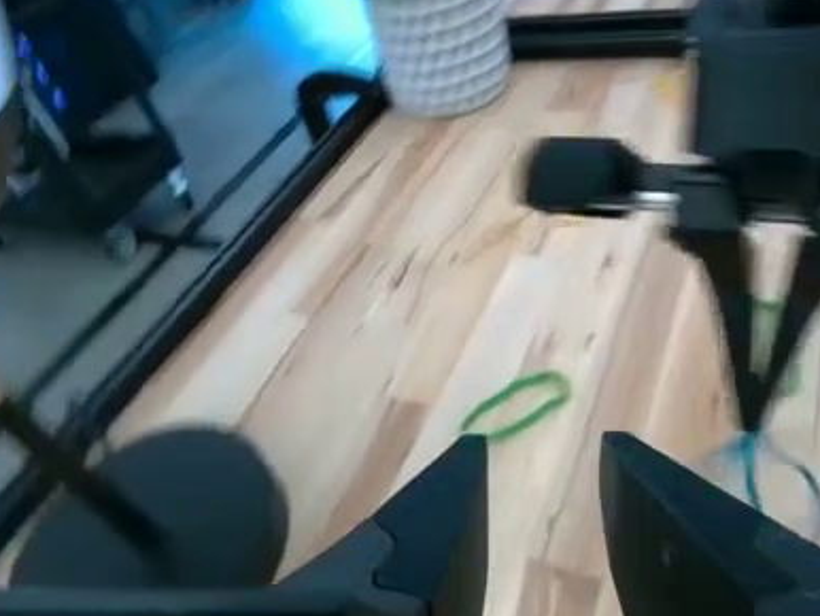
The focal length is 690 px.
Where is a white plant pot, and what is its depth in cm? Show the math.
Location: (442, 39)
Edges: (383, 62), (504, 28)
Size in pixels = sqrt((504 - 383)^2 + (62 - 28)^2) = 126 px
Real size: about 12.4 cm
Distance from the camera = focal length * real size / size in pixels = 690 * 12.4 / 126 = 67.9 cm
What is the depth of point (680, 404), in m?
0.402
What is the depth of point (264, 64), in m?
3.135
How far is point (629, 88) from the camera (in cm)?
67.6
